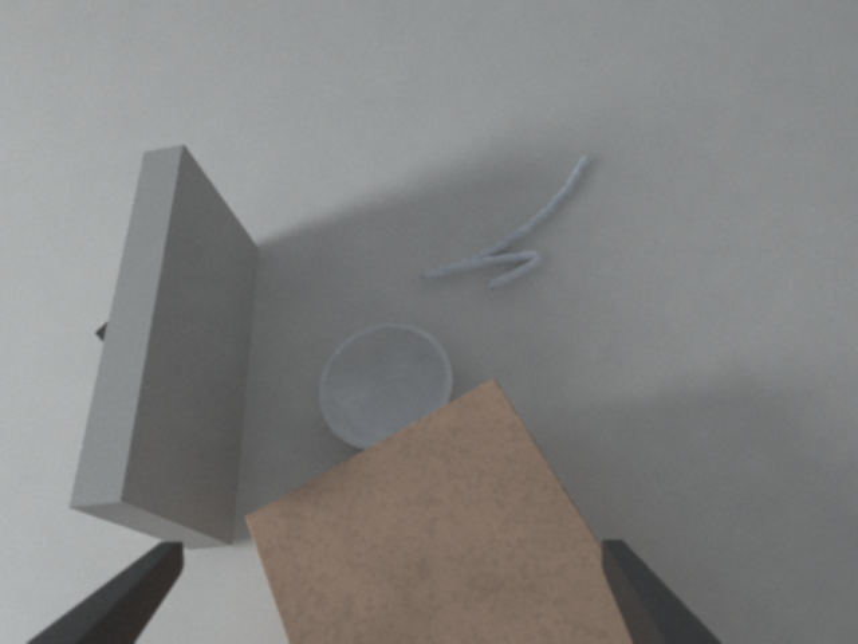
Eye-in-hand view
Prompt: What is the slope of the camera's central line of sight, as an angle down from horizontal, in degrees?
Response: 60 deg

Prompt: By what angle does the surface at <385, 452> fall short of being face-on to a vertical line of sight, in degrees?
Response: 0 deg

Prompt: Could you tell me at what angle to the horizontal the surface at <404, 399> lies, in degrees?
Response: 0 deg

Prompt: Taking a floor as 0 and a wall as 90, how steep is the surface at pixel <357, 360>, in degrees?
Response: 50 deg

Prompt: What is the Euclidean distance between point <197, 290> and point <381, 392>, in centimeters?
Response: 12.5 cm

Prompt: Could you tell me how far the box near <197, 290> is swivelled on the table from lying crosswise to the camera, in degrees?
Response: 87 deg

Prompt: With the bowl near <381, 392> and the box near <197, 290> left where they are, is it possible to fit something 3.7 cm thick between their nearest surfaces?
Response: yes

